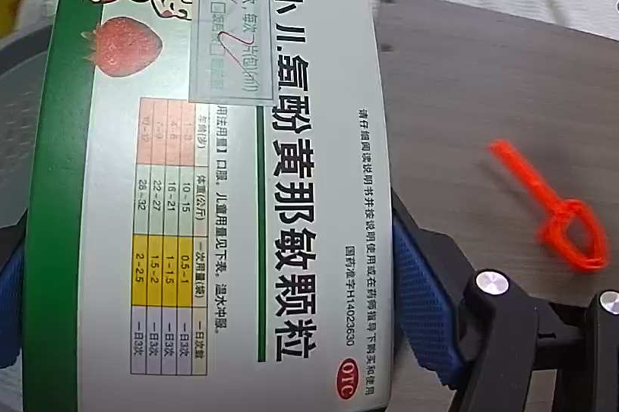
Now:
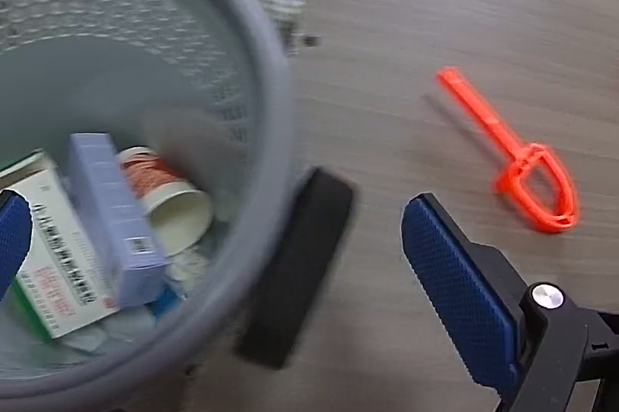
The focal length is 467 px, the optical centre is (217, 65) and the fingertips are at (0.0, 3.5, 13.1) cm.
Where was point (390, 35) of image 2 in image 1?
[445, 109]
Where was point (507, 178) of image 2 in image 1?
[549, 230]
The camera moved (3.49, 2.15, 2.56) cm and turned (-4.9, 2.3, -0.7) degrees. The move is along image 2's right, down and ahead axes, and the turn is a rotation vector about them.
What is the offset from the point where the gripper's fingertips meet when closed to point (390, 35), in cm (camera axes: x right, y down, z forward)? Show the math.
Match in image 1: (445, 109)
Lens distortion: too large to triangulate
Estimated depth ≈ 23.6 cm
Right of the camera ≈ 9.2 cm
Down from the camera ≈ -1.6 cm
Offset = (right, down, depth) - fingertips = (9.2, -1.6, 23.6) - (0.0, 3.5, 13.1) = (9.2, -5.1, 10.5) cm
Between the fingers? no
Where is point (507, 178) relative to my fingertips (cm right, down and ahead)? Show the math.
Match in image 1: (549, 230)
Lens distortion: too large to triangulate
Estimated depth ≈ 17.2 cm
Right of the camera ≈ 12.7 cm
Down from the camera ≈ 5.0 cm
Offset = (right, down, depth) - fingertips = (12.7, 5.0, 17.2) - (0.0, 3.5, 13.1) = (12.7, 1.5, 4.1) cm
Between the fingers? no
